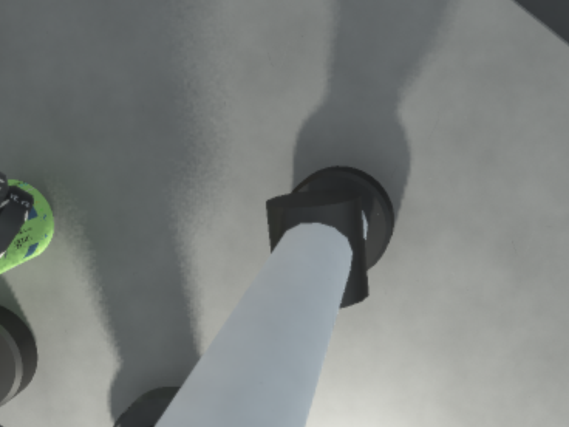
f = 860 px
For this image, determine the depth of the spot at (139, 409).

798 mm

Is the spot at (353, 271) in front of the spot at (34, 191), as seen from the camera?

yes

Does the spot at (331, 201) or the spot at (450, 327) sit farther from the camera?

the spot at (450, 327)

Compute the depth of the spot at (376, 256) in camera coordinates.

719 mm

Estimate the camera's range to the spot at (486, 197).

722 mm

